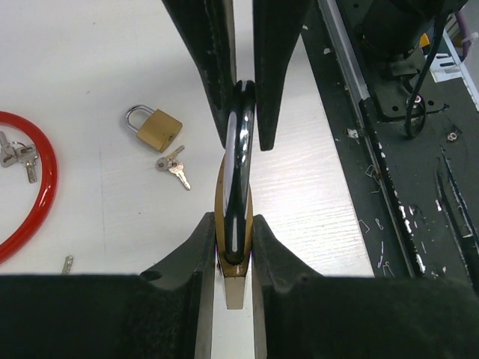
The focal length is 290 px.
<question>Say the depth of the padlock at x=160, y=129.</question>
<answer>29 cm</answer>
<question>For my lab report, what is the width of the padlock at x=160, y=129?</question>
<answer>4 cm</answer>
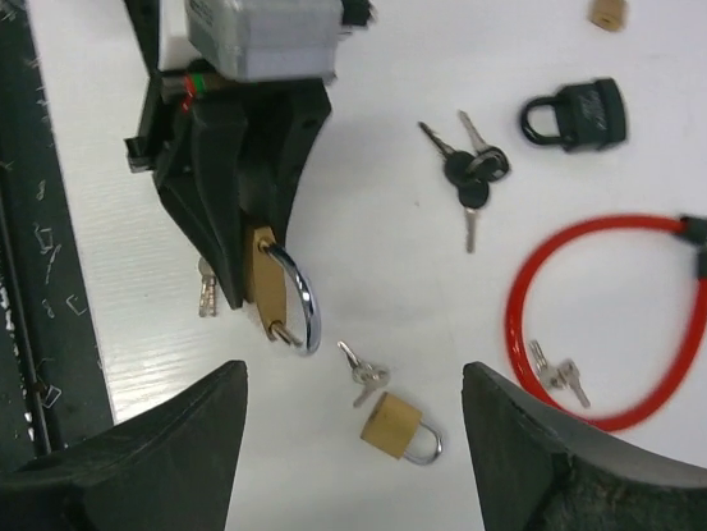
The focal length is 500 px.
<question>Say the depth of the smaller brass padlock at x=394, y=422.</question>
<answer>34 cm</answer>
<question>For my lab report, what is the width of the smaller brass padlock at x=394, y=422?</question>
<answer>4 cm</answer>
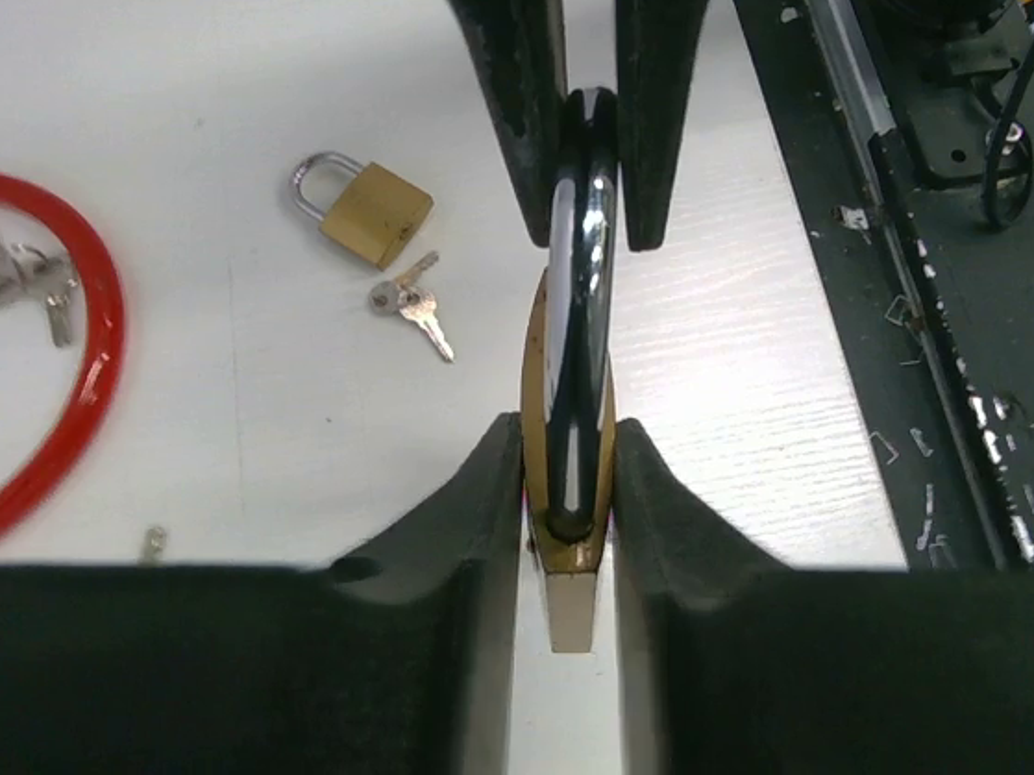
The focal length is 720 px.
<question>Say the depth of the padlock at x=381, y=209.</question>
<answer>29 cm</answer>
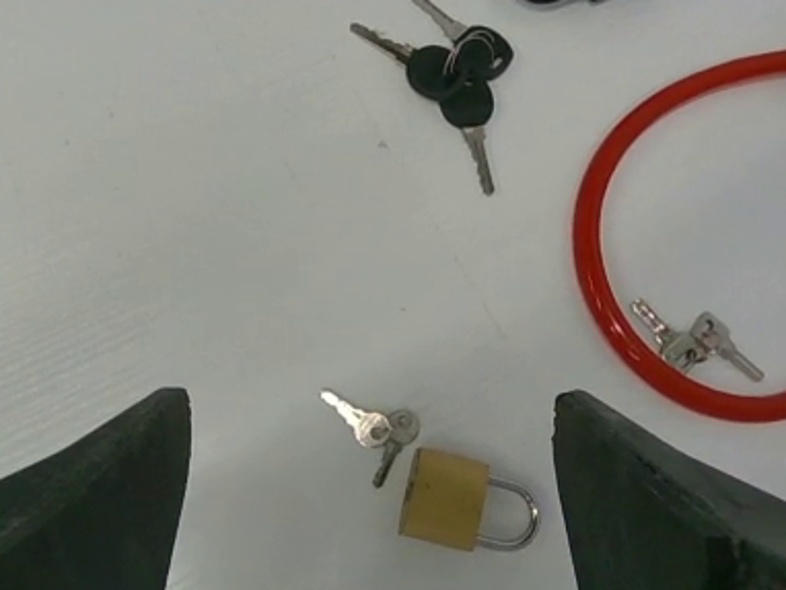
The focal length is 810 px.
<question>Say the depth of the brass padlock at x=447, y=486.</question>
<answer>33 cm</answer>
